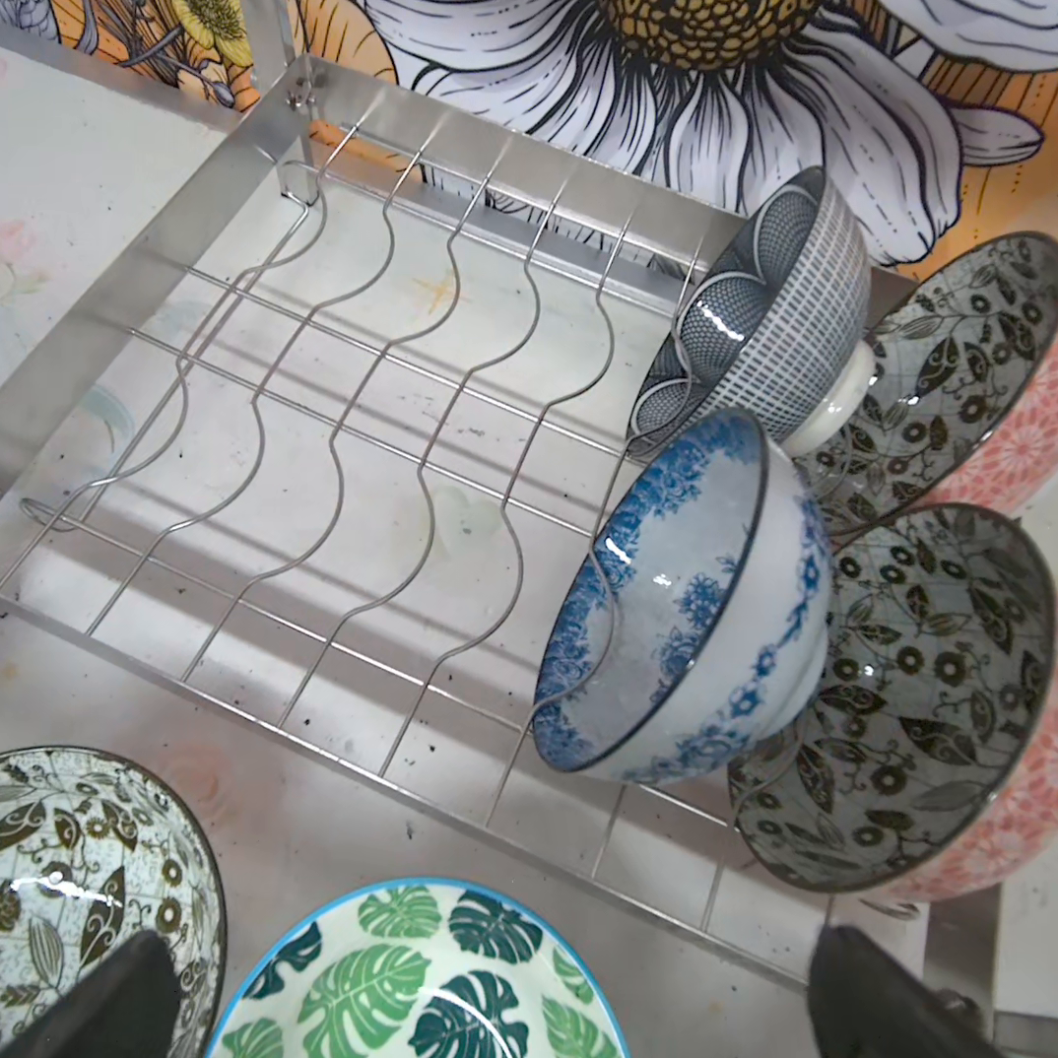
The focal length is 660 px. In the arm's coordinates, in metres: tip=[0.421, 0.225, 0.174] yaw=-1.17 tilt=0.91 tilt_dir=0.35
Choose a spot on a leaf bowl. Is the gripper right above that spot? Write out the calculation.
Leaf bowl: pixel (424, 1024)
Going straight down, the gripper lands at: (460, 941)
Error right in the image ≈ -0.011 m
Error up in the image ≈ -0.024 m
Image right, in the arm's axes = (cos(yaw), sin(yaw)) = (cos(-1.17), sin(-1.17)) = (0.390, -0.921)
Image up, in the arm's axes = (-sin(yaw), cos(yaw)) = (0.921, 0.390)
Move = error right × image right + error up × image up = -0.011 × (0.390, -0.921) + (-0.024) × (0.921, 0.390) = (-0.026, 0.001) m
New position = tip + move = (0.421, 0.225) + (-0.026, 0.001) = (0.395, 0.226) m
Length of the move = √((-0.026)² + 0.001²) = 0.026 m
Lined up (within 0.02 m)? 0.026 ≥ 0.02, so no
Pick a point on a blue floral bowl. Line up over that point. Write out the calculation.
Blue floral bowl: pixel (725, 633)
Going straight down, the gripper lands at: (460, 941)
Error right in the image ≈ 0.058 m
Error up in the image ≈ 0.061 m
Image right, in the arm's axes = (cos(yaw), sin(yaw)) = (cos(-1.17), sin(-1.17)) = (0.390, -0.921)
Image up, in the arm's axes = (-sin(yaw), cos(yaw)) = (0.921, 0.390)
Move = error right × image right + error up × image up = 0.058 × (0.390, -0.921) + 0.061 × (0.921, 0.390) = (0.079, -0.030) m
New position = tip + move = (0.421, 0.225) + (0.079, -0.030) = (0.500, 0.195) m
Length of the move = √(0.079² + (-0.030)²) = 0.085 m
Lined up before moving (within 0.02 m)? 0.085 ≥ 0.02, so no
